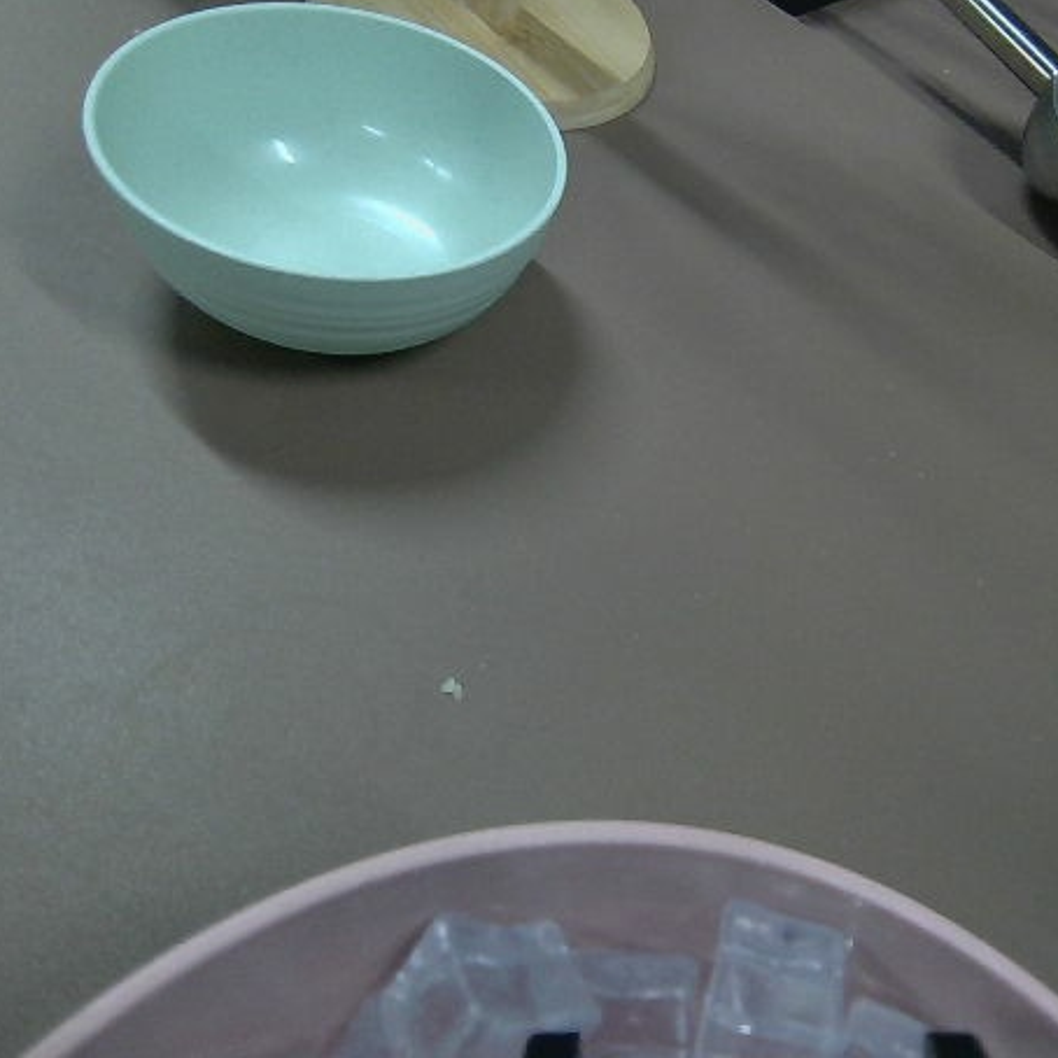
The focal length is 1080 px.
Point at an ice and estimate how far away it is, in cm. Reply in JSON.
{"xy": [774, 1000], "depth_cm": 16.7}
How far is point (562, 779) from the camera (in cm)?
26.6
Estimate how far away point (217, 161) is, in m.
0.345
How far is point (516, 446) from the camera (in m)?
0.329
